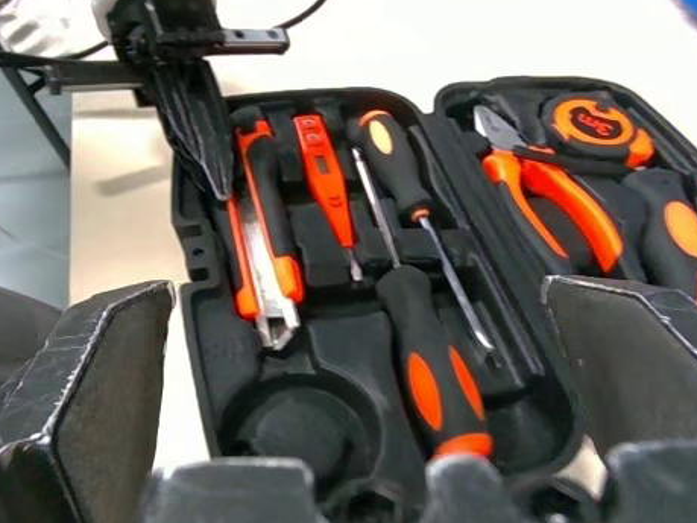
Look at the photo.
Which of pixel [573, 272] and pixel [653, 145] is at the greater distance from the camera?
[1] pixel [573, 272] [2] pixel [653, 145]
2
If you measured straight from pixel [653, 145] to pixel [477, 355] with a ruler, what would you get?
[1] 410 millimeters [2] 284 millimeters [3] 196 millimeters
3
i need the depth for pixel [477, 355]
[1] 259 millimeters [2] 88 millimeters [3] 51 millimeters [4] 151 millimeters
1
